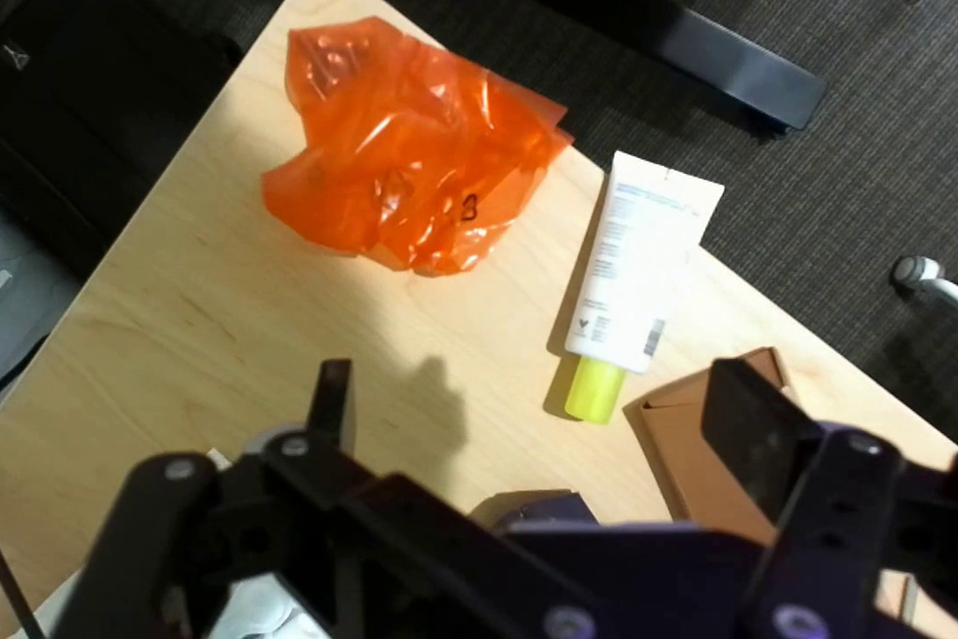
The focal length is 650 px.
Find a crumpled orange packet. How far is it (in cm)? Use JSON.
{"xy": [416, 151], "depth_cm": 28.5}
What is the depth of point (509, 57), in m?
1.044
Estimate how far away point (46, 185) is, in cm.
88.8
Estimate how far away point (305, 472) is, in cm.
10.8
